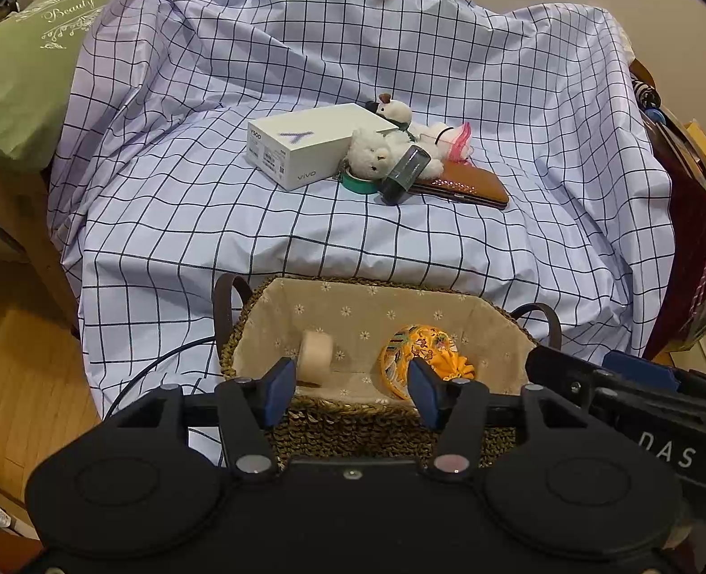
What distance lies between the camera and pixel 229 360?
0.599 ft

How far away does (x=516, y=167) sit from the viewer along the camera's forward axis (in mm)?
518

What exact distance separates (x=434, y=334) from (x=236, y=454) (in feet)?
0.880

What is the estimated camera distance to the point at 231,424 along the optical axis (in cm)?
7.3

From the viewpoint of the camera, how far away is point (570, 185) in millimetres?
436

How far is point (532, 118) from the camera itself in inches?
20.76

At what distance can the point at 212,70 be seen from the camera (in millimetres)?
477

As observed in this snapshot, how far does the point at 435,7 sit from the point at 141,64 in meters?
0.497

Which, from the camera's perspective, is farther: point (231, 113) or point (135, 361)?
point (231, 113)

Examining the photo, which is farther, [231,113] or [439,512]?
[231,113]

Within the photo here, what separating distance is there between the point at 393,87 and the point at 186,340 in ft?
1.782

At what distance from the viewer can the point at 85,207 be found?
0.989 feet

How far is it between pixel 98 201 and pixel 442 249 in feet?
1.335

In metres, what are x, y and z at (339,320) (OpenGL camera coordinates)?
(-0.014, -0.033, -0.332)

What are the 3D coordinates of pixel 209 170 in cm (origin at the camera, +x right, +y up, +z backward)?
(-17.6, 14.3, -36.8)

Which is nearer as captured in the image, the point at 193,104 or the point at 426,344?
the point at 426,344

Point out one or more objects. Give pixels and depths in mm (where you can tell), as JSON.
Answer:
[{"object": "woven basket", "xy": [364, 424]}, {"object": "white phone box", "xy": [307, 143], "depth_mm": 337}, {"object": "white plush bear", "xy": [374, 152], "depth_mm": 353}, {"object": "orange embroidered pouch", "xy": [424, 353]}, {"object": "brown wallet", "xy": [463, 187], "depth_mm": 395}, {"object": "green tape ring", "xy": [357, 184]}]

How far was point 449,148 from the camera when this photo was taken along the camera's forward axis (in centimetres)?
43.8
